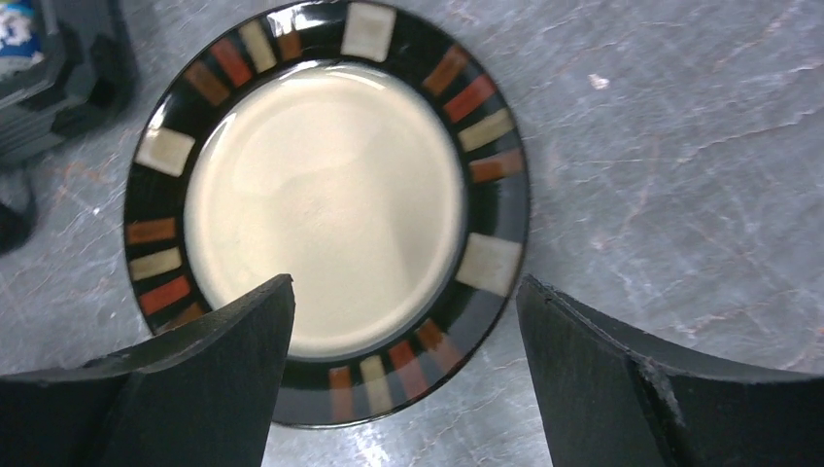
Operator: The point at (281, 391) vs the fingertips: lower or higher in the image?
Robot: In the image, the point at (281, 391) appears lower than the fingertips.
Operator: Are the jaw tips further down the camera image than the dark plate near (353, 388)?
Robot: No.
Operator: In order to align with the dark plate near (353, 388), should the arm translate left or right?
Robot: Left, as far as I can tell.
